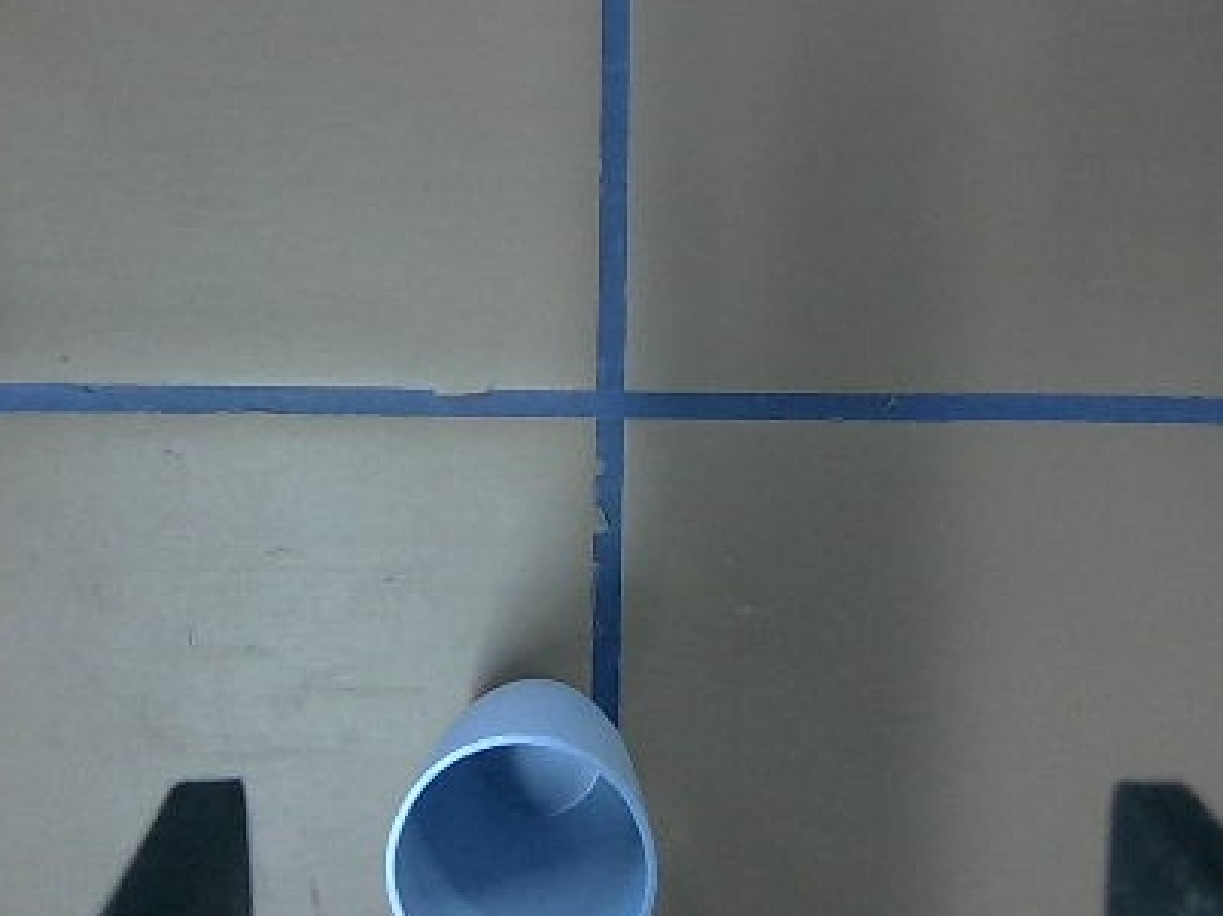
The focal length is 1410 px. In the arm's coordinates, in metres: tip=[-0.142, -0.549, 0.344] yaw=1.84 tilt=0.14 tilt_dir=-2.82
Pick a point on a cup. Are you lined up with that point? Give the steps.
Cup: at (524, 887)
Spot straight below the gripper: (609, 489)
Gap right in the image ≈ -0.032 m
Gap up in the image ≈ -0.126 m
Image right, in the arm's axes = (cos(yaw), sin(yaw)) = (cos(1.84), sin(1.84)) = (-0.266, 0.964)
Image up, in the arm's axes = (-sin(yaw), cos(yaw)) = (-0.964, -0.266)
Move = gap right × image right + gap up × image up = -0.032 × (-0.266, 0.964) + (-0.126) × (-0.964, -0.266) = (0.130, 0.003) m
New position = tip + move = (-0.142, -0.549) + (0.130, 0.003) = (-0.012, -0.546) m
Length of the move = √(0.130² + 0.003²) = 0.130 m
Lined up (within 0.02 m)? 0.130 ≥ 0.02, so no
